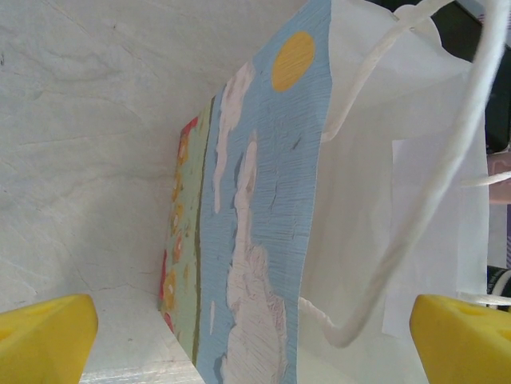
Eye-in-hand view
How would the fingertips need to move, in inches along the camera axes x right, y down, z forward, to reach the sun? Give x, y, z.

(0.8, -3.9, 2.1)

